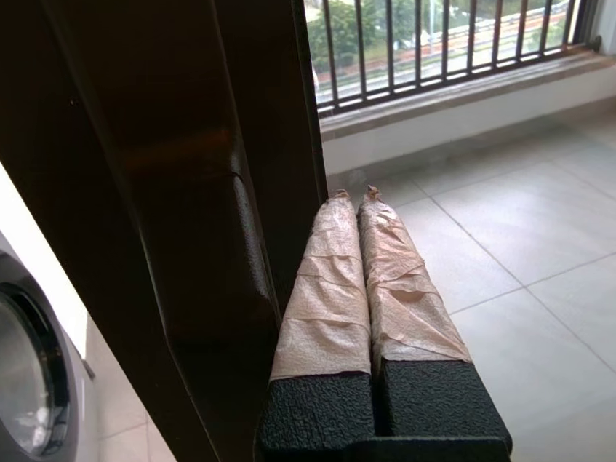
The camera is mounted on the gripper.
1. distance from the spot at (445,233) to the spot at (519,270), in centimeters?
32.9 centimeters.
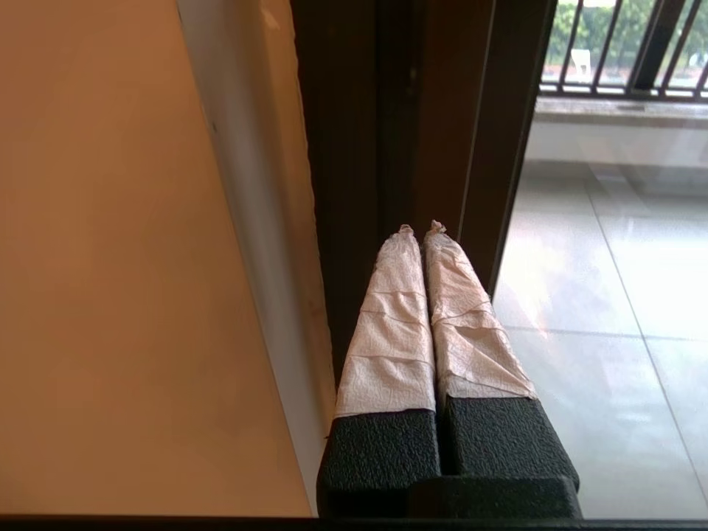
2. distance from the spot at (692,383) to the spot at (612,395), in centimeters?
25.2 centimeters.
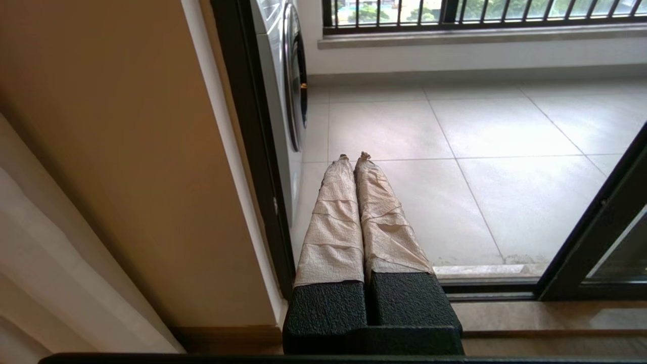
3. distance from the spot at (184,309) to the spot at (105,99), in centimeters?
73.7 centimeters.
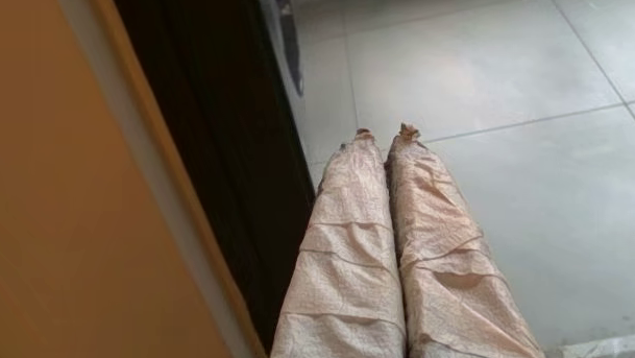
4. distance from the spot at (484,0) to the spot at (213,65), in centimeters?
172.6 centimeters.
